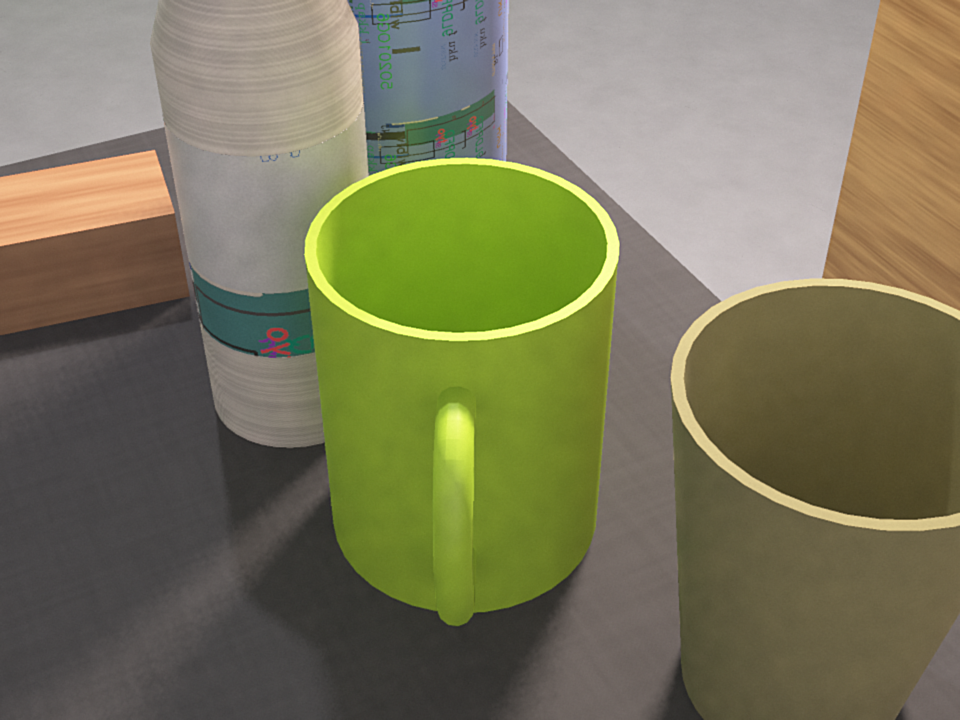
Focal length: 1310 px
(1) Which sits in front relative to the camera, the point at (313, 434) or the mug at (505, 382)?
Solution: the mug at (505, 382)
(2) Which sits in front relative to the camera, the point at (942, 470) or the point at (169, 461)?
Solution: the point at (942, 470)
(3) Which sits in front relative to the camera, the point at (538, 36) or the point at (284, 395)?
Solution: the point at (284, 395)
(4) Which sits in front relative to the camera, the point at (950, 638) or the point at (771, 279)?
Solution: the point at (950, 638)
(5) How much is the distance from the mug at (505, 382) to the point at (313, 434)? No need to be exact.
Solution: about 5 in
(6) Calculate the distance from the point at (538, 36) to the point at (950, 638). No need to be exact.
Solution: about 73 in
(7) how far apart the point at (169, 461) and the point at (771, 279)
No need to be exact.
Solution: about 51 in
